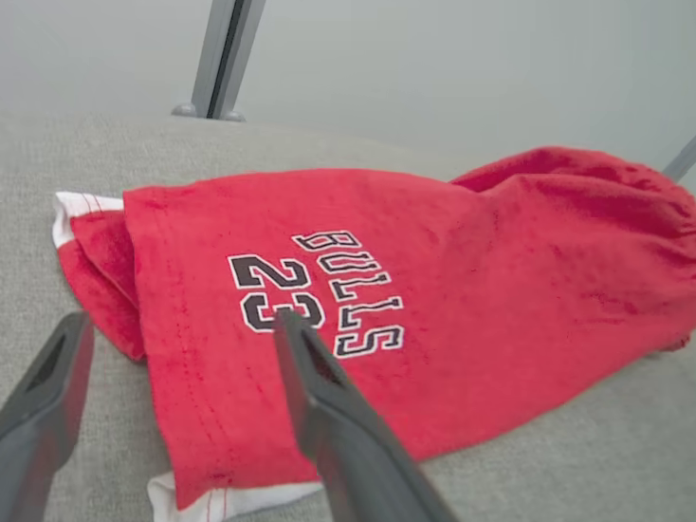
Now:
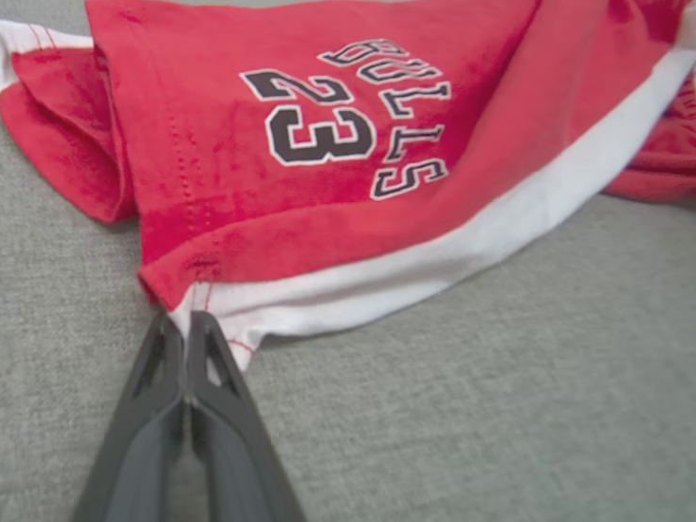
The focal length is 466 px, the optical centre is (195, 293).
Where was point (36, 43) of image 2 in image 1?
[87, 208]
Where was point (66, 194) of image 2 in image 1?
[109, 333]
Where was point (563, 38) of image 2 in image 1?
[478, 216]
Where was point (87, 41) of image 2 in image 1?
[124, 204]
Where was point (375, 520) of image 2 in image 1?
out of view
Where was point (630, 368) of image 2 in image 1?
[511, 476]
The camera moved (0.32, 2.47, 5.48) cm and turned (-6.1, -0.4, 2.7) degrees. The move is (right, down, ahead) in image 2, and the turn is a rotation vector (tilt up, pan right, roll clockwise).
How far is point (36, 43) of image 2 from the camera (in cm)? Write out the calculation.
Same point in image 1: (87, 208)
Lens distortion: small
Without the rotation = (87, 208) rotated by (6.1, 0.4, -2.7) degrees = (83, 161)
Shift in y = 161 − 43 = 118 px
Pixels from centre = 161 − 293 = -132 px
Depth = (focal length × move down − pixels from centre × move ahead) ÷ shift = (466 × 2.47 − (-132) × 5.48) ÷ 118 = (1151.02 − (-723.36)) ÷ 118 = 1874.38 ÷ 118 = 15.9 cm
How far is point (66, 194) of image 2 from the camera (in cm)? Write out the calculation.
Same point in image 1: (109, 333)
Lens distortion: small
Without the rotation = (109, 333) rotated by (6.1, 0.4, -2.7) degrees = (113, 287)
Shift in y = 287 − 194 = 93 px
Pixels from centre = 287 − 293 = -6 px
Depth = (focal length × move down − pixels from centre × move ahead) ÷ shift = (466 × 2.47 − (-6) × 5.48) ÷ 93 = (1151.02 − (-32.88)) ÷ 93 = 1183.9 ÷ 93 = 12.7 cm
